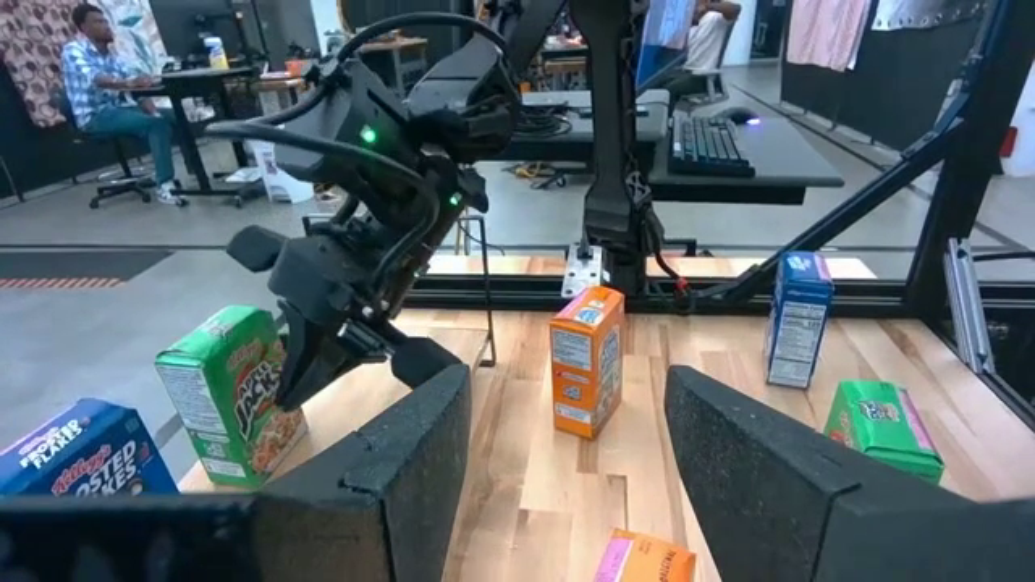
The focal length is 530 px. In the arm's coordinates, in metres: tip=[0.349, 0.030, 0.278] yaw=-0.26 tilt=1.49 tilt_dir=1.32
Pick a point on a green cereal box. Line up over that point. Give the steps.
Green cereal box: at (220, 364)
Where the gripper would land: below the picture
Offset right in the picture: about -0.243 m
Offset up in the picture: about 0.237 m
Picture right, in the arm's axes = (cos(yaw), sin(yaw)) = (cos(-0.26), sin(-0.26)) = (0.966, -0.257)
Picture up, in the arm's axes = (-sin(yaw), cos(yaw)) = (0.257, 0.966)
Move = offset right * picture right + offset up * picture up = -0.243 * (0.966, -0.257) + 0.237 * (0.257, 0.966) = (-0.174, 0.291) m
New position = tip + move = (0.349, 0.030) + (-0.174, 0.291) = (0.175, 0.321) m
Length of the move = sqrt((-0.174)^2 + 0.291^2) = 0.339 m
Lined up already (within 0.02 m)? 0.339 >= 0.02, so no
